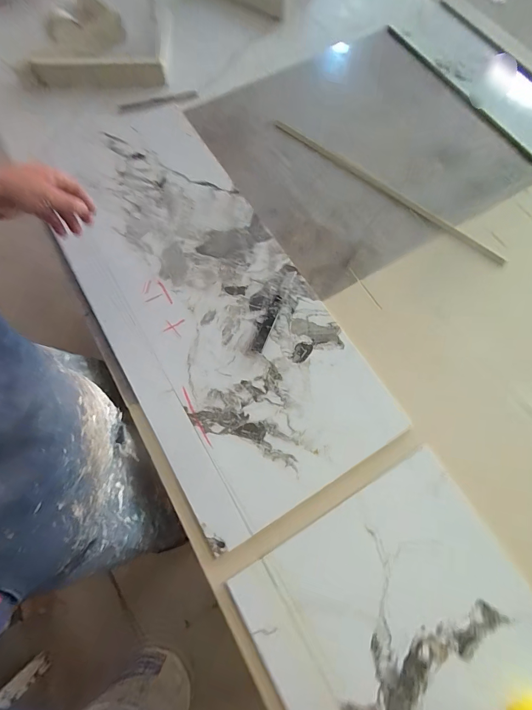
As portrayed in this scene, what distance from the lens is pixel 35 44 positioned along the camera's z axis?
868 mm

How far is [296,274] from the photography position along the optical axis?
66.2 centimetres

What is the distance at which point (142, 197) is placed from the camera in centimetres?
72.7

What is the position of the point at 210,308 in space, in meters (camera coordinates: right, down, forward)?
(-0.104, -0.088, 0.633)

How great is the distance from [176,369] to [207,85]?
1013mm

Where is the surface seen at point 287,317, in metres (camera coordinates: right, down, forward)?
(0.041, -0.071, 0.634)

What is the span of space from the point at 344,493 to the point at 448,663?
0.268 metres

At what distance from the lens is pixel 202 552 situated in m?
0.514

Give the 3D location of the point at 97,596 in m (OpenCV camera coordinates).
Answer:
(-0.575, 0.824, 1.143)

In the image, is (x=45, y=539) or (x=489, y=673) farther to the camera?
(x=489, y=673)

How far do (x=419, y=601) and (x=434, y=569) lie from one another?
50 millimetres

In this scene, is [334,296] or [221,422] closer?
[221,422]

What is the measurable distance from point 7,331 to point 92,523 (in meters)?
0.261

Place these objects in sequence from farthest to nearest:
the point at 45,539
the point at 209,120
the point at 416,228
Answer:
the point at 209,120 → the point at 416,228 → the point at 45,539

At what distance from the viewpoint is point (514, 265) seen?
2.132 ft

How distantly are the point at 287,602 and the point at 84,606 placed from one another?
99.9cm

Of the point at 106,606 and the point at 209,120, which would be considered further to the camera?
the point at 106,606

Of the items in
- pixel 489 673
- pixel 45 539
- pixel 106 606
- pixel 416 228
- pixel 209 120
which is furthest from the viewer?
pixel 106 606

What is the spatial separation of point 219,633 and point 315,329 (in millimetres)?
1116

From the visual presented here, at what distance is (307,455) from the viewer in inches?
21.78

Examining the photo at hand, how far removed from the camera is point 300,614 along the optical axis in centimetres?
49.3

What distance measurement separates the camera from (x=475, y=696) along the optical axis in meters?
0.461

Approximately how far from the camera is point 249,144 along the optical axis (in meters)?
0.777
